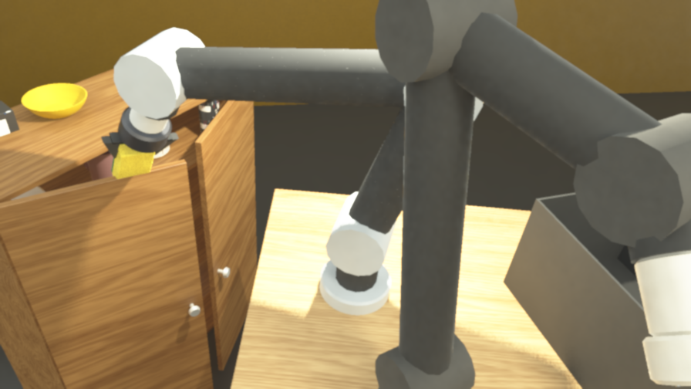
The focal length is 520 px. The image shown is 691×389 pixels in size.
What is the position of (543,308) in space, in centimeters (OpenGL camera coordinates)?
(36.7, -21.1, -96.5)

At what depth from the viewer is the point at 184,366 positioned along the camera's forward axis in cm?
141.6

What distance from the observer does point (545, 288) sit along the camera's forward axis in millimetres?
951

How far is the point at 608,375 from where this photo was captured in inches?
32.79

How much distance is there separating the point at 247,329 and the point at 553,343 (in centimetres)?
55.5

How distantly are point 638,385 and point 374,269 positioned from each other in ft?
1.427

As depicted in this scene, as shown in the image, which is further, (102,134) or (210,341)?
(210,341)

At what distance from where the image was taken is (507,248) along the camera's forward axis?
45.66 inches

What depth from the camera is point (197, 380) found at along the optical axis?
1.481 meters

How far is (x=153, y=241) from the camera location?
1118 millimetres

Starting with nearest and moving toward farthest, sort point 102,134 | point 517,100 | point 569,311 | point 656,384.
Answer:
point 517,100 → point 656,384 → point 569,311 → point 102,134

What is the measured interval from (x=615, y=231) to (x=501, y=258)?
0.699 m

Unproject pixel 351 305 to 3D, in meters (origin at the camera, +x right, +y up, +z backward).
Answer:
(0.011, -0.203, -0.955)

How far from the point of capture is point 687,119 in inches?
17.73

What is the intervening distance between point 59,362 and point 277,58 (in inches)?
35.23

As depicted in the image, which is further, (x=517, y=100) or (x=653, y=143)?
(x=517, y=100)

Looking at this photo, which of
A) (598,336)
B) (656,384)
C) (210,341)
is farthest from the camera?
(210,341)

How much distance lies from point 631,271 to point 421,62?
89.4cm

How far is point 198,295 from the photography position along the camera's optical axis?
1.287 m

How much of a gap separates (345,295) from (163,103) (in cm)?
46.3

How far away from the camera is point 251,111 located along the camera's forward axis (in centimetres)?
141.8

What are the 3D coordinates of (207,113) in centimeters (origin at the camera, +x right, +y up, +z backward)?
(-36.0, 21.1, -136.3)
